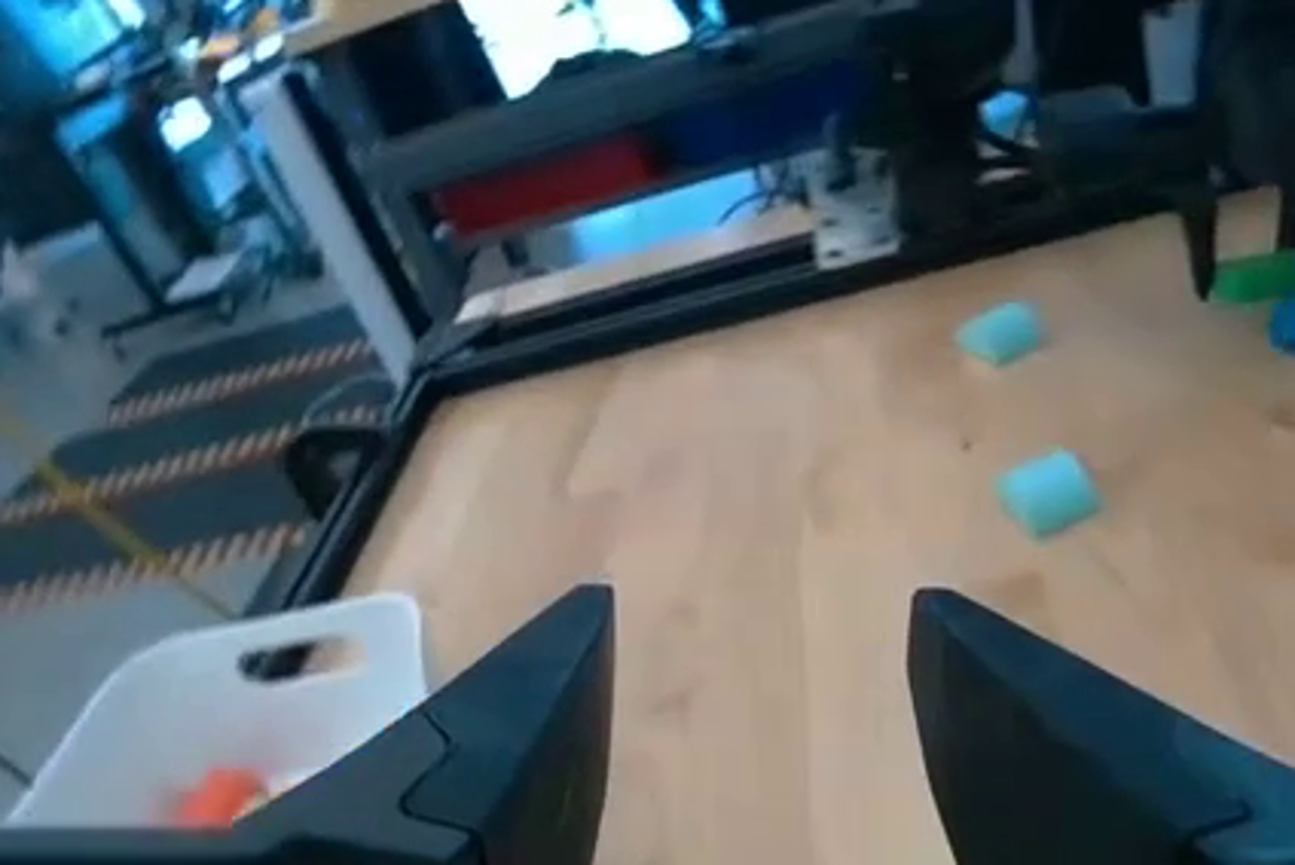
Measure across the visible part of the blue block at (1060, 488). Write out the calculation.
Actual span ≈ 3.4 cm
Endpoints: (1012, 513), (1088, 475)
Span in the image = √((1088 - 1012)² + (513 - 475)²) = 85 px
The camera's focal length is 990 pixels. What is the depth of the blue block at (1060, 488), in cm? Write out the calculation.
Distance from the camera = focal length · actual span / span in the image = 990 · 3.4 / 85 = 39.6 cm
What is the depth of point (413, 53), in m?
2.470
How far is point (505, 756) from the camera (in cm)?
6.8
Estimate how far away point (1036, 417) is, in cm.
46.7
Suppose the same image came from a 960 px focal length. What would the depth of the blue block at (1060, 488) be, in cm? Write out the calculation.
Distance from the camera = focal length · actual span / span in the image = 960 · 3.4 / 85 = 38.4 cm
